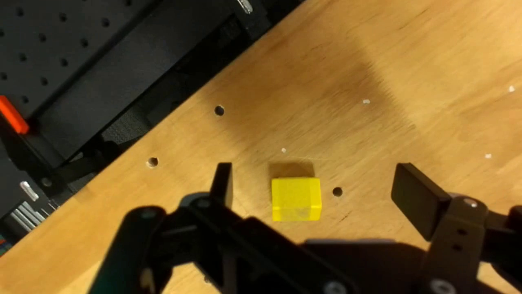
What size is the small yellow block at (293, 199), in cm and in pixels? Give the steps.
Actual size ≈ 4.0 cm
Opposite edges: (272, 200), (321, 198)
Size in the image = √((321 − 272)² + (200 − 198)²) = 49 px
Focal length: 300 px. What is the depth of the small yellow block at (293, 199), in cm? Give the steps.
Distance from the camera = focal length × actual size ÷ size in the image = 300 × 4.0 ÷ 49 = 24.5 cm
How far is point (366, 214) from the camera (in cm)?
28.3
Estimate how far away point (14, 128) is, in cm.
26.4
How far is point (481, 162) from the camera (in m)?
0.266
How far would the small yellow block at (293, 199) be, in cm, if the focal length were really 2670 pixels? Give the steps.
Distance from the camera = focal length × actual size ÷ size in the image = 2670 × 4.0 ÷ 49 = 218.0 cm
